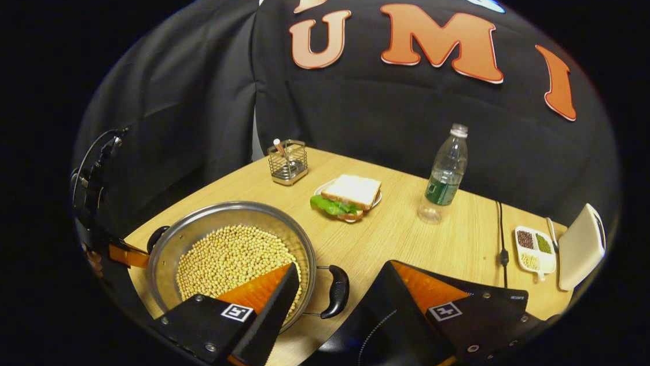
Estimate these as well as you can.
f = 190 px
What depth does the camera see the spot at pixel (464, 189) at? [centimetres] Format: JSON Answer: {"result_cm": 47.3}
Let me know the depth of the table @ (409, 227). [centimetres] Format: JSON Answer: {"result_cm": 34.0}
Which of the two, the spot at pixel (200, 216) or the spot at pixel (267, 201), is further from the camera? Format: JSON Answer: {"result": "spot at pixel (267, 201)"}
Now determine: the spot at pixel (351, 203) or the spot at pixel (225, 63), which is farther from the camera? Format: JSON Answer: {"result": "spot at pixel (225, 63)"}
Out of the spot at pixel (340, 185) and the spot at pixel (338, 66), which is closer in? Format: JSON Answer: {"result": "spot at pixel (340, 185)"}
